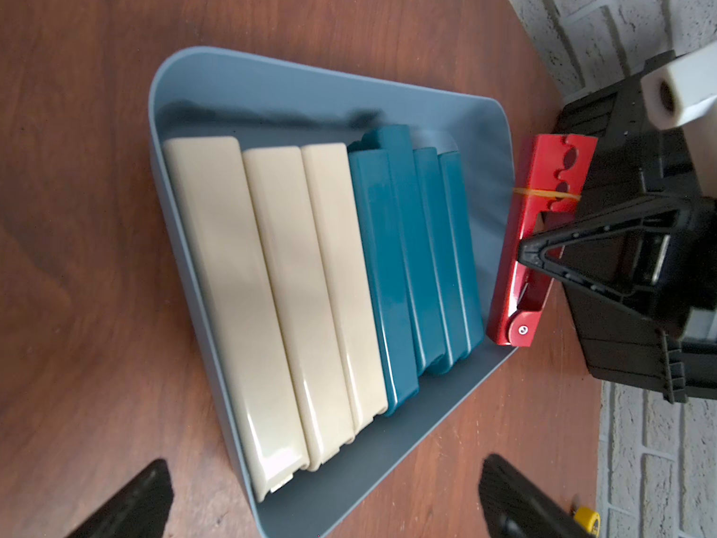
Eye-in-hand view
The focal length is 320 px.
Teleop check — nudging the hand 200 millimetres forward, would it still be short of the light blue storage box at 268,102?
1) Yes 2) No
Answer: 2
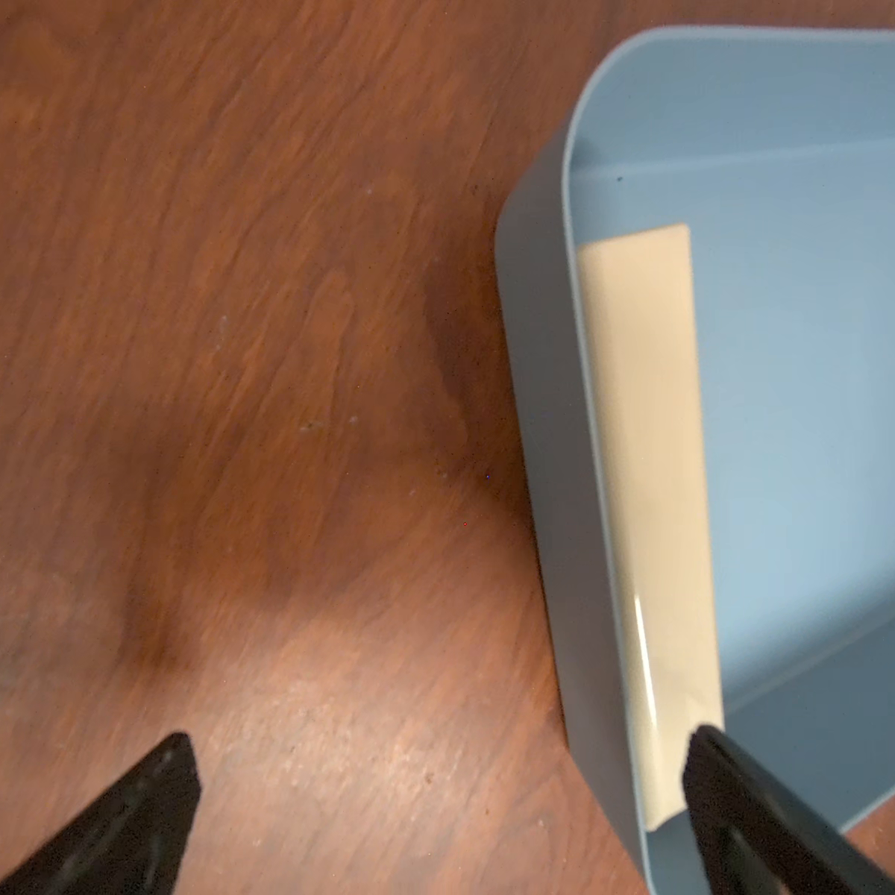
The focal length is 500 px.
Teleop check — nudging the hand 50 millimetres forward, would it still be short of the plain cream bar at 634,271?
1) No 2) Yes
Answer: 1
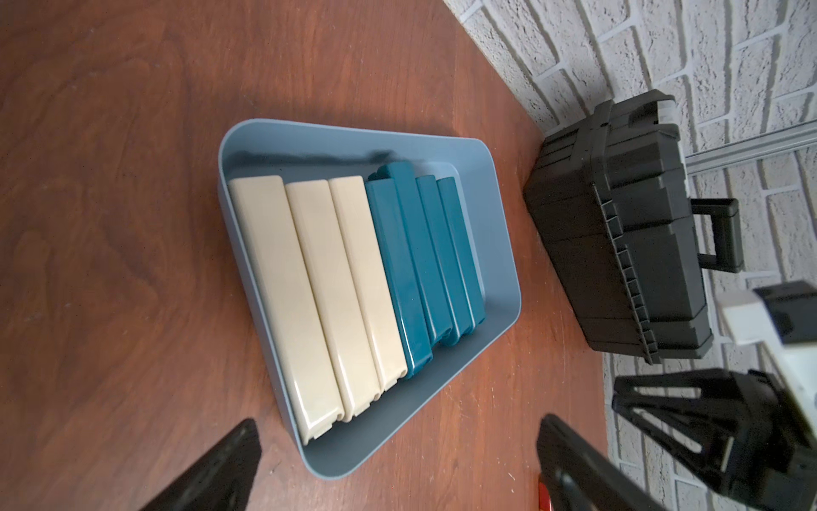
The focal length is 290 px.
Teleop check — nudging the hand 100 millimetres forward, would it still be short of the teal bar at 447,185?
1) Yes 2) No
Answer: 1
